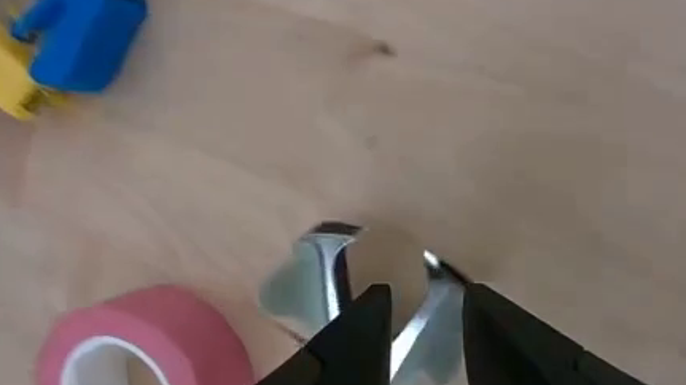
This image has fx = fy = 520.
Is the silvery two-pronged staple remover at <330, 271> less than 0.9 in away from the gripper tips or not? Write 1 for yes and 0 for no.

0

